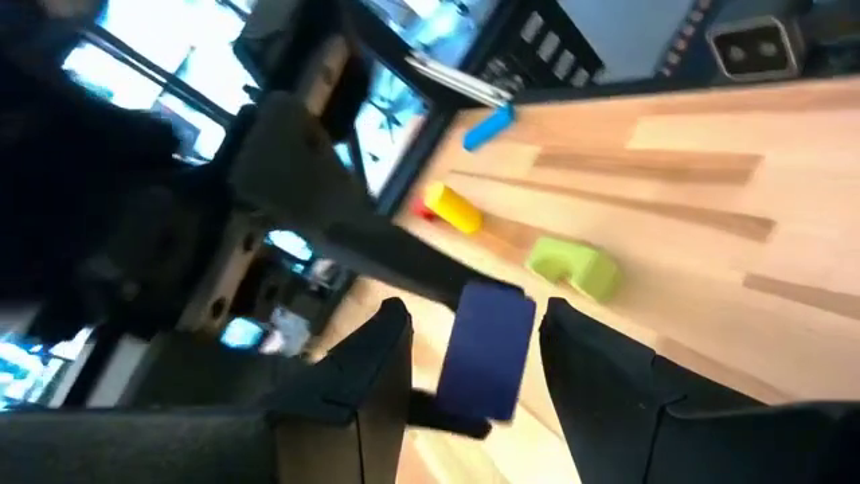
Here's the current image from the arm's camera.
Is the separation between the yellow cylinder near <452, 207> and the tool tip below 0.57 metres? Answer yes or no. yes
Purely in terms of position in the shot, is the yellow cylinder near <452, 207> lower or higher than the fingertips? higher
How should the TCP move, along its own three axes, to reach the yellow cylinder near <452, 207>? right by 0.007 metres / down by 0.062 metres / forward by 0.347 metres
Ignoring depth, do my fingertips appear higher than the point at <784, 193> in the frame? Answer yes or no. no
